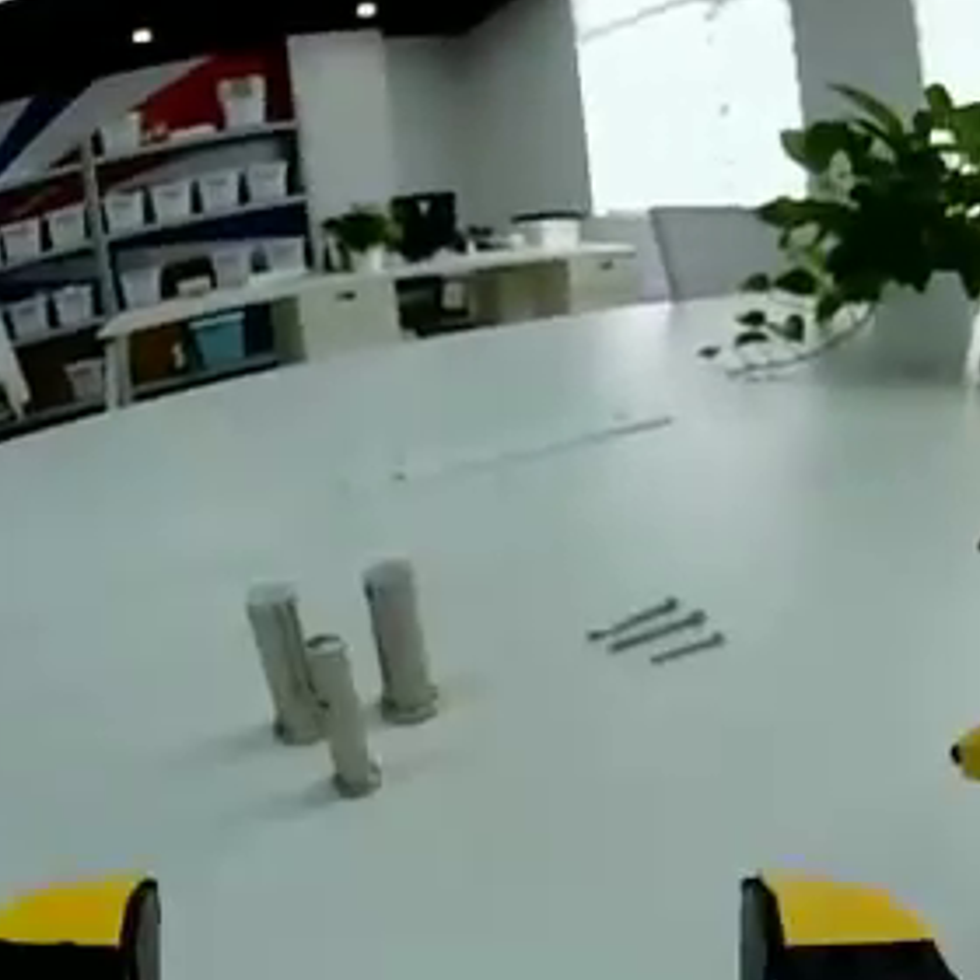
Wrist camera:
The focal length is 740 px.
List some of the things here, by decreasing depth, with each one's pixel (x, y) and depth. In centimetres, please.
1. white storage bin: [278, 253], 474.3 cm
2. white storage bin: [71, 306], 440.6 cm
3. white storage bin: [173, 201], 436.9 cm
4. white storage bin: [29, 316], 433.0 cm
5. white storage bin: [243, 99], 432.1 cm
6. green potted plant: [362, 236], 314.9 cm
7. white cylindrical object: [390, 586], 27.5 cm
8. white cylindrical object: [274, 621], 27.3 cm
9. white cylindrical object: [355, 771], 26.0 cm

